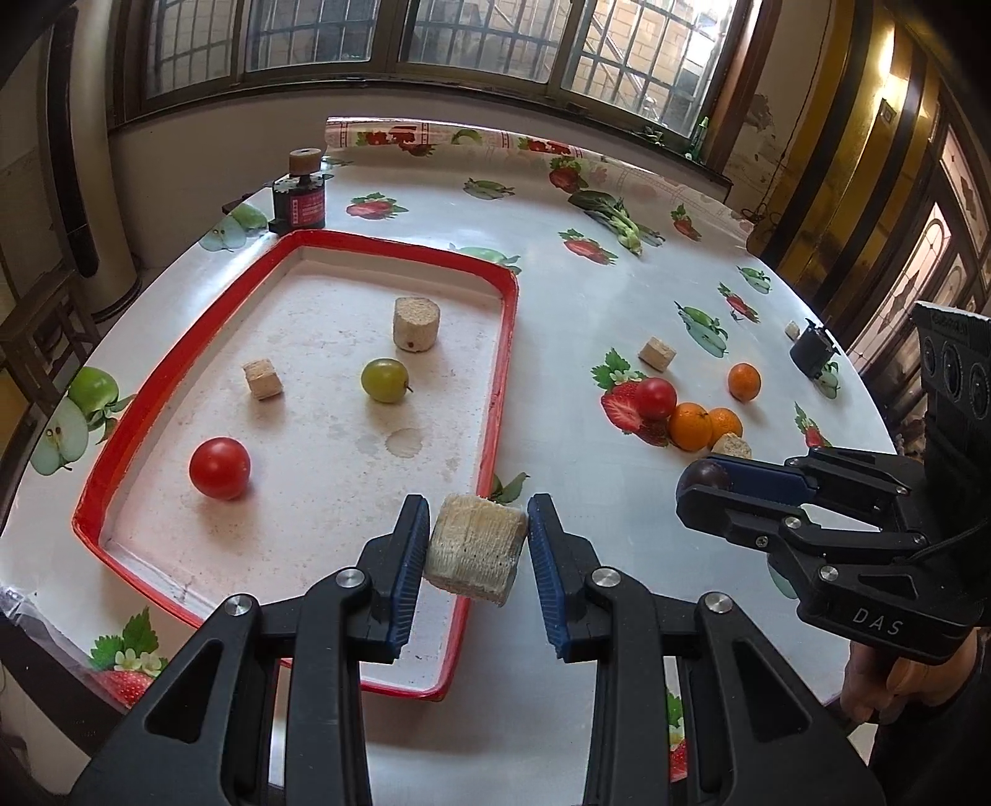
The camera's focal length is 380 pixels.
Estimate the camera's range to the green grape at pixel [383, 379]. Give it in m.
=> 0.211 meters
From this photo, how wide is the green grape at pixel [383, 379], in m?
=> 0.027 meters
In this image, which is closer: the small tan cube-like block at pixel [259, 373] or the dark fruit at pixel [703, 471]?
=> The dark fruit
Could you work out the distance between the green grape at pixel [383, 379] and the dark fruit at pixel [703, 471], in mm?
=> 170 millimeters
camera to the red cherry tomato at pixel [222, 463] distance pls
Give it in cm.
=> 15.2 centimeters
